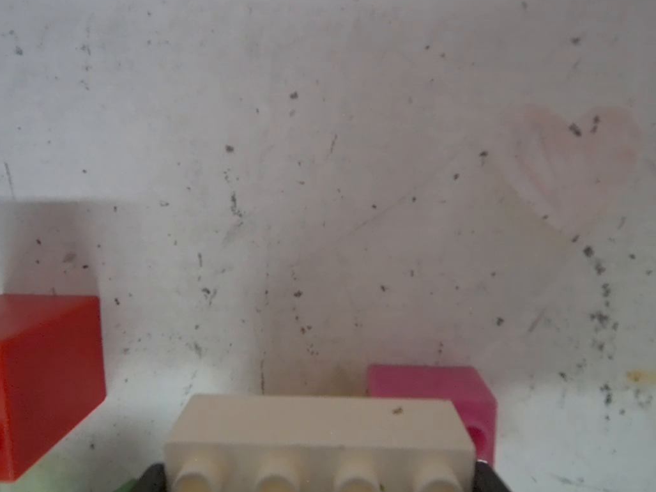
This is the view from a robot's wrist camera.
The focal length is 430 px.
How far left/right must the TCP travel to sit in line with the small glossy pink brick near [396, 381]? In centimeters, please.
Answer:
2.1 cm to the right
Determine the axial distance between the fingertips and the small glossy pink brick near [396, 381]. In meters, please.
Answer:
0.027 m
